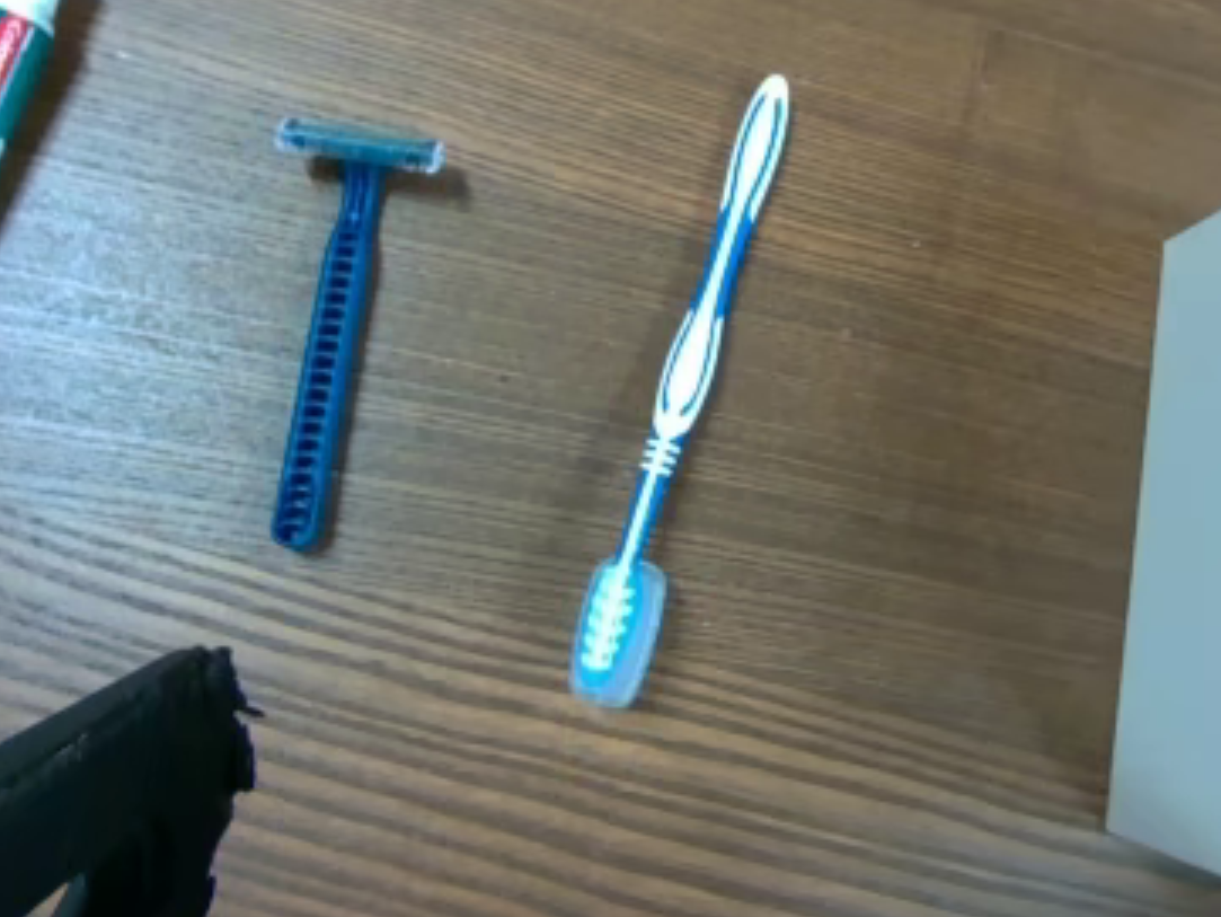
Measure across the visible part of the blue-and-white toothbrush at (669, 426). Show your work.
Actual size: about 18.1 cm
Edges: (598, 705), (755, 92)
Apparent size = sqrt((755 - 598)^2 + (705 - 92)^2) = 633 px
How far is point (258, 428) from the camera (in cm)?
28.7
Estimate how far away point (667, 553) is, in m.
0.302
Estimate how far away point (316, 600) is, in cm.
28.0
